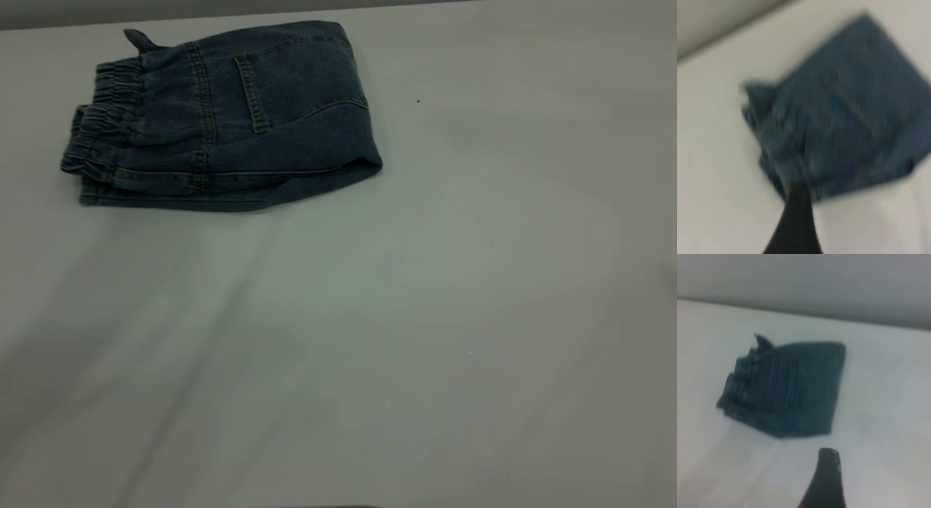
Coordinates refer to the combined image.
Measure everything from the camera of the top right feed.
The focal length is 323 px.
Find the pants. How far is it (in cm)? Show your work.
Pixel: (841, 121)
Opposite edges: (762, 168), (919, 74)
Span in the image = √((919 − 762)² + (168 − 74)²) = 183 px
Actual span ≈ 25.8 cm
Distance = focal length × actual span ÷ span in the image = 323 × 25.8 ÷ 183 = 45.5 cm
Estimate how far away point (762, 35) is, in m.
0.532
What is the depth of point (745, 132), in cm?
50.6
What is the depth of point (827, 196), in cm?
44.6
